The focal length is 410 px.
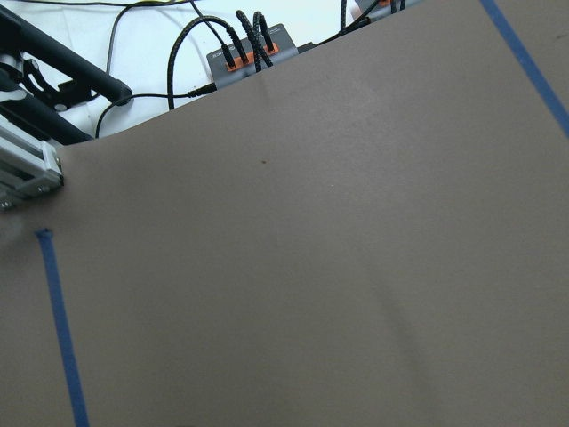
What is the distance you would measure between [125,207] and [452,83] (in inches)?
10.89

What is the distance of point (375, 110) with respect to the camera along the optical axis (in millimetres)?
325

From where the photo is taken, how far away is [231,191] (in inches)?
12.68

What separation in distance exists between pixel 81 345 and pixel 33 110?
0.230 m

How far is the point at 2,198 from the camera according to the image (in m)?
0.326

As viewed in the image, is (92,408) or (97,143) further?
(97,143)

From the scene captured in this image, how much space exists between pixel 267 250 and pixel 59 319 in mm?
166

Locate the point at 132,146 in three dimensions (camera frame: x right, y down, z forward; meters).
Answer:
(-0.128, -0.055, 0.345)

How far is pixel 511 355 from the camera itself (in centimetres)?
26.5

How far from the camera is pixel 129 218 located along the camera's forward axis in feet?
1.072

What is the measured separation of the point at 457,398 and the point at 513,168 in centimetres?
16.4

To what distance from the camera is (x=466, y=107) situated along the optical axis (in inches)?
12.40

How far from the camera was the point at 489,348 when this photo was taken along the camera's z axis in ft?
0.878

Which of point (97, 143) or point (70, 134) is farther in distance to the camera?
point (70, 134)

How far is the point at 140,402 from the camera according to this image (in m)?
0.285

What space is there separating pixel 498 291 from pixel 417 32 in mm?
214

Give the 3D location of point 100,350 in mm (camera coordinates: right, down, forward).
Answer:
(-135, 101, 298)

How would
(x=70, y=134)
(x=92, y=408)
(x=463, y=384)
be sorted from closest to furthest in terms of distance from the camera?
(x=463, y=384), (x=92, y=408), (x=70, y=134)

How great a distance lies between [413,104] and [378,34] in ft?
0.236

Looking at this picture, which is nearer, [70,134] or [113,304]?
[113,304]

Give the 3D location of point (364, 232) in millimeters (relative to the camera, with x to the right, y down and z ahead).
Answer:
(58, 15, 299)

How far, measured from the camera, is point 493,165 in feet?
0.985

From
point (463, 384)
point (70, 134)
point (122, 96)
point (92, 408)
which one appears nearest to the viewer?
point (463, 384)
